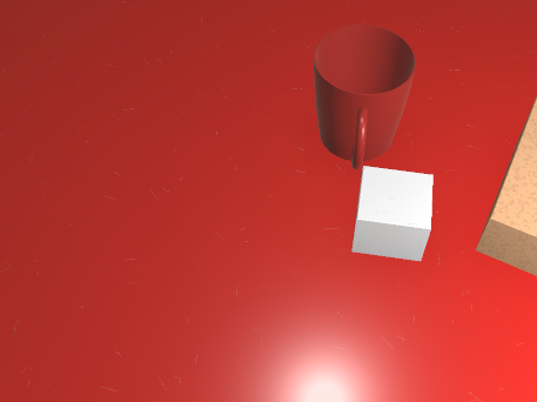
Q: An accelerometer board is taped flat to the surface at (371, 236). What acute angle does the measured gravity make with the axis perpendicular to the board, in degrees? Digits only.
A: 90
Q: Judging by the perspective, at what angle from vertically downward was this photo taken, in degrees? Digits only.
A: 34
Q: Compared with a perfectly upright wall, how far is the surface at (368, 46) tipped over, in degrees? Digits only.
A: 3
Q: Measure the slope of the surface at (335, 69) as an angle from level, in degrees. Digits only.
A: 85
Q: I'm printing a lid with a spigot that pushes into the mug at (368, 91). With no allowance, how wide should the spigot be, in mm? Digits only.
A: 96
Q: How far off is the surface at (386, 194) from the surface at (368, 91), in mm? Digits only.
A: 167
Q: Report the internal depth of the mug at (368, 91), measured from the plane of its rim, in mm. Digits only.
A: 109
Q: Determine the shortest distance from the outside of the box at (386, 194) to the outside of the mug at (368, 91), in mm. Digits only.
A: 7
